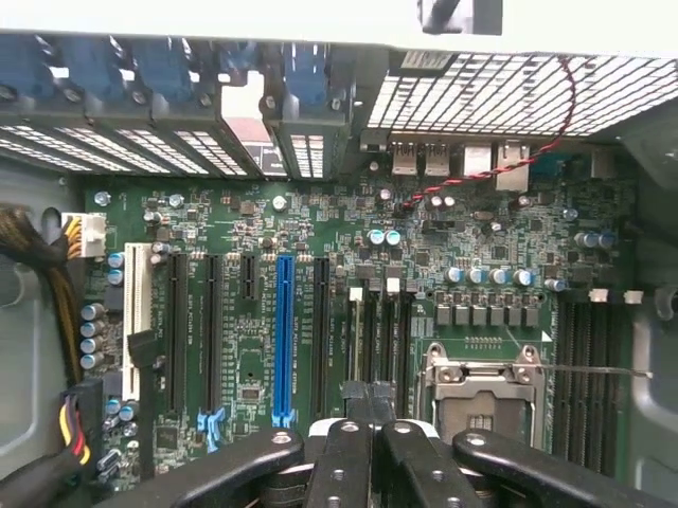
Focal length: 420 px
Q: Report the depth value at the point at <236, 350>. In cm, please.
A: I'd estimate 24.3 cm.
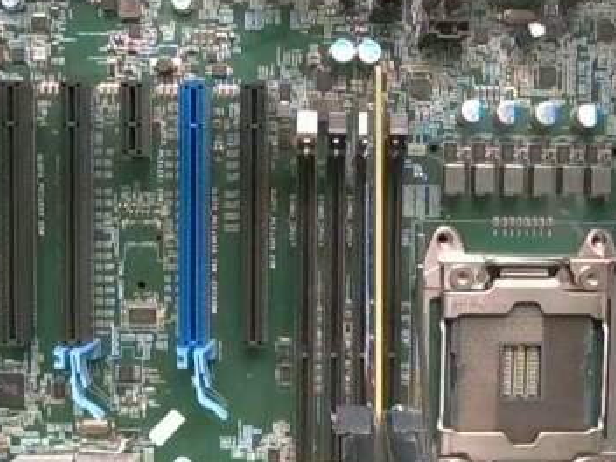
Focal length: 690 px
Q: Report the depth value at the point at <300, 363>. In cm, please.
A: I'd estimate 24.8 cm.
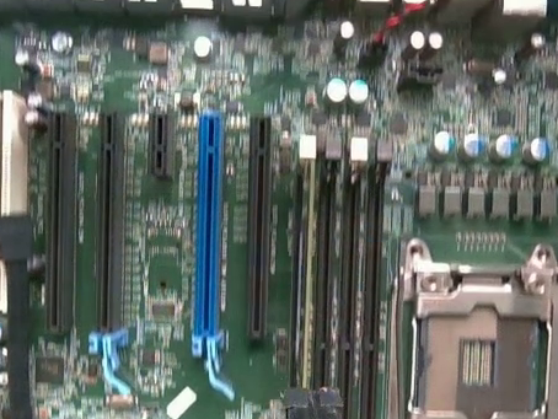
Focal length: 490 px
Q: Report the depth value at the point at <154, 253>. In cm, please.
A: I'd estimate 20.6 cm.
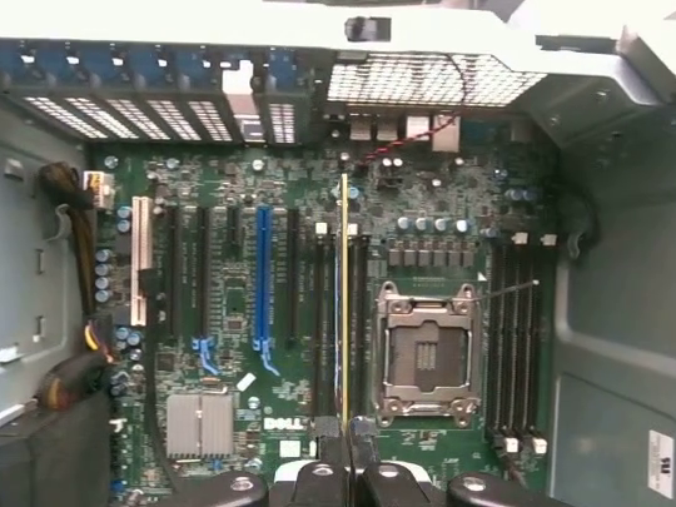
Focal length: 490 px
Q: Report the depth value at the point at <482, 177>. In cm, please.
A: I'd estimate 35.4 cm.
